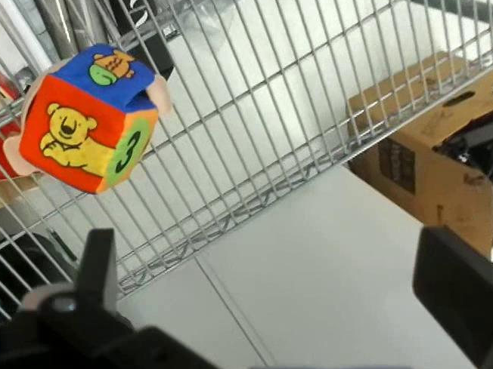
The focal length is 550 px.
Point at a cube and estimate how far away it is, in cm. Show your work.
Location: (87, 123)
Opposite edges: (52, 177), (130, 55)
Apparent span = √((130 − 52)² + (177 − 55)²) = 145 px
Physical span ≈ 12.5 cm
Distance from the camera = focal length × physical span / apparent span = 550 × 12.5 / 145 = 47.4 cm
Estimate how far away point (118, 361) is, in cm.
9.2
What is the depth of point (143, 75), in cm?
46.8
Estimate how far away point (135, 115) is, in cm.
44.5
